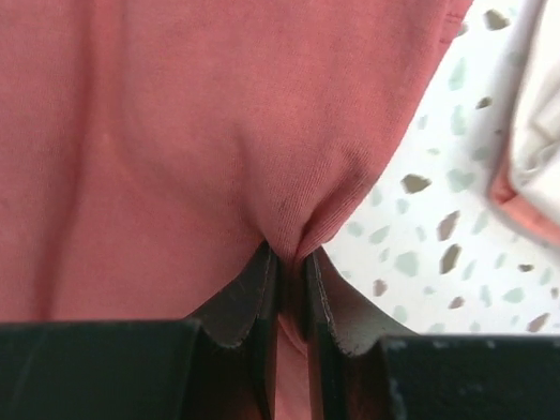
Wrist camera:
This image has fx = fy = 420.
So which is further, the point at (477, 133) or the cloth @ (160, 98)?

the point at (477, 133)

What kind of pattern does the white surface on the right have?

Scattered irregular speckles, like terrazzo

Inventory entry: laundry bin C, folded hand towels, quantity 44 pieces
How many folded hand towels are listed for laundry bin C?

The entry lists 44 pieces.

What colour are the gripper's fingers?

The gripper's fingers are black.

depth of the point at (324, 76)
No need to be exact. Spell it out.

one hundred nineteen millimetres

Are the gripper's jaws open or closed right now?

They are closed, or nearly so, pinching a fold between the tips.

